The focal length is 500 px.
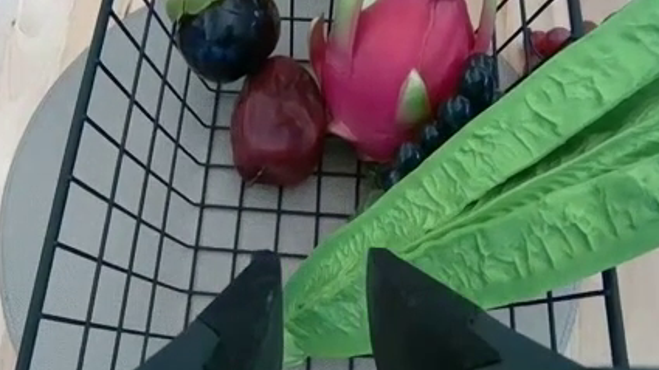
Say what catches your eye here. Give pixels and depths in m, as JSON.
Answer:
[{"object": "dark round fruit", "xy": [225, 27], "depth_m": 0.275}, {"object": "deep red fruit", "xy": [279, 118], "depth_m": 0.290}, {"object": "pink dragon fruit", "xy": [407, 45], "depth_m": 0.258}]

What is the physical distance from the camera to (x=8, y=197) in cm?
31.6

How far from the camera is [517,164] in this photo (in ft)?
0.612

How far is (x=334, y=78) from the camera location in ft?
0.935

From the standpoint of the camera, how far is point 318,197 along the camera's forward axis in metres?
0.336

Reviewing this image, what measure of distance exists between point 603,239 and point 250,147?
0.188 meters

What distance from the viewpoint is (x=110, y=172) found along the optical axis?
1.074 ft

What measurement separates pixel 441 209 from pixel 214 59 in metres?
0.161

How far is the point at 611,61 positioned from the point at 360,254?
117 mm

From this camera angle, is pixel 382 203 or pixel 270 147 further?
pixel 270 147

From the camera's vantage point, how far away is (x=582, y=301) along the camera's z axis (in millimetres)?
322

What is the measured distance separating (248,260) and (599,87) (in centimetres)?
21.8

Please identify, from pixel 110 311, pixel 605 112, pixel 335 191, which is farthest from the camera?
pixel 335 191

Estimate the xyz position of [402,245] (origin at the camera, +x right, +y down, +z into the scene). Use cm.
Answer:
(2.9, 2.5, 20.8)

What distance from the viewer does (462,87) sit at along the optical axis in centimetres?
24.6

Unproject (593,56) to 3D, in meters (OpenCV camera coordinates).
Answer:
(0.086, -0.042, 0.175)

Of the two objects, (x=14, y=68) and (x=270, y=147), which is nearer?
(x=270, y=147)

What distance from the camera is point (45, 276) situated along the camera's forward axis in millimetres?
182
